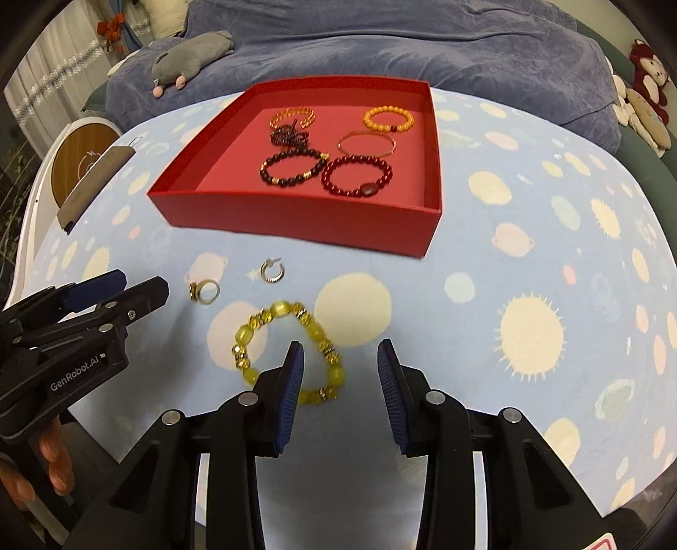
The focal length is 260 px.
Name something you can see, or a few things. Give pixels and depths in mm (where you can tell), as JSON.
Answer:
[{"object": "silver hoop earring", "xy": [272, 271]}, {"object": "yellow bead bracelet", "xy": [315, 331]}, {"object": "gold ring", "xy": [204, 292]}, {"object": "red tray", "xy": [296, 220], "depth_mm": 178}]

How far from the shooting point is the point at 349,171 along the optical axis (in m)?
0.233

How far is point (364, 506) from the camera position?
0.380 feet

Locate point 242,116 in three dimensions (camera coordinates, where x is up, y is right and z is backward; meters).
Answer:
(0.225, -0.131, -0.282)

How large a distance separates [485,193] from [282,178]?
19.7 cm

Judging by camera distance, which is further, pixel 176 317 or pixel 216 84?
pixel 216 84

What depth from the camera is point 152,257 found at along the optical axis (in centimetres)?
21.3

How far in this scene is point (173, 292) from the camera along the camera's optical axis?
19.2 cm

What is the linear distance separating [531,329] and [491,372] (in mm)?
49

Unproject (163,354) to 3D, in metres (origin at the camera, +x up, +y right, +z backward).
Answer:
(-0.055, -0.139, -0.168)

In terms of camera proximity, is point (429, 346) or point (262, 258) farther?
point (262, 258)

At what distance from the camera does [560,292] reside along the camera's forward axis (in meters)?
0.163

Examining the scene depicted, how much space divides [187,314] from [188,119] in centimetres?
41.9

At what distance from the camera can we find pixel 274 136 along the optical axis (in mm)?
266

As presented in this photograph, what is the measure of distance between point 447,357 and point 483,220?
0.408 ft

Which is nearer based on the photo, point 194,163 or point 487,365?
point 487,365

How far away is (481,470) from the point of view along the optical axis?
0.117 meters

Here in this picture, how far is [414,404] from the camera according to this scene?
0.077m
